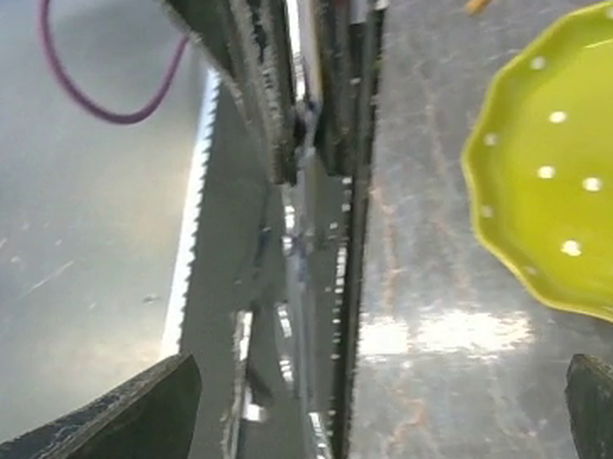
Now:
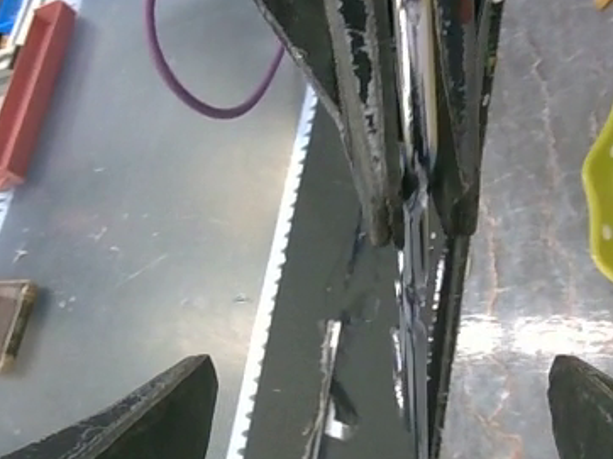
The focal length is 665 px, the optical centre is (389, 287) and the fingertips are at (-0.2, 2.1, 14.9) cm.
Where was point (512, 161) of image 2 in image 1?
[401, 154]
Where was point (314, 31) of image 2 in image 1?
[208, 21]
